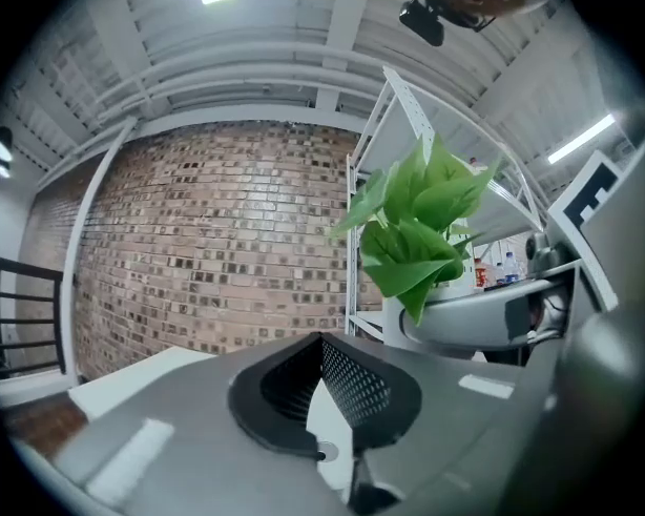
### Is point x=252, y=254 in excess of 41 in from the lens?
no

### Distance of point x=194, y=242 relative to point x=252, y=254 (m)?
about 0.346 m

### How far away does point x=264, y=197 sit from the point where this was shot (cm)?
about 83.7 cm

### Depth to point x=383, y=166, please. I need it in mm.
about 859 mm

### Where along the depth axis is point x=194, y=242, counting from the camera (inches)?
about 28.4 in

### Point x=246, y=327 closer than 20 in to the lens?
no

